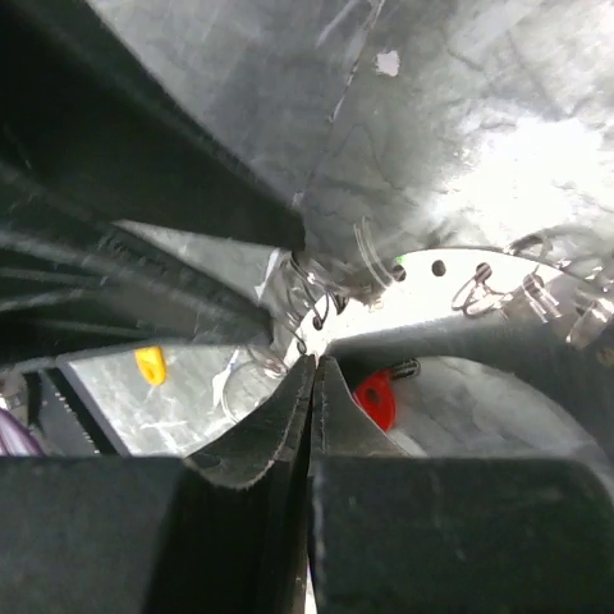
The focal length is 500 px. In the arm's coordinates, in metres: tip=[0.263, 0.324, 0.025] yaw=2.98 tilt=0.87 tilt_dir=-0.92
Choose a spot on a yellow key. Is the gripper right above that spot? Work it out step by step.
Yellow key: at (152, 374)
Going straight down, the gripper lands at: (338, 356)
Offset right in the picture: about -0.116 m
Offset up in the picture: about -0.043 m
Picture right, in the arm's axes = (cos(yaw), sin(yaw)) = (cos(2.98), sin(2.98)) = (-0.987, 0.161)
Picture up, in the arm's axes = (-sin(yaw), cos(yaw)) = (-0.161, -0.987)
Move = offset right * picture right + offset up * picture up = -0.116 * (-0.987, 0.161) + (-0.043) * (-0.161, -0.987) = (0.121, 0.024) m
Goal = tip + move = (0.263, 0.324) + (0.121, 0.024) = (0.384, 0.348) m
Length of the move = sqrt(0.121^2 + 0.024^2) = 0.123 m
Lined up (within 0.02 m)? 0.123 >= 0.02, so no
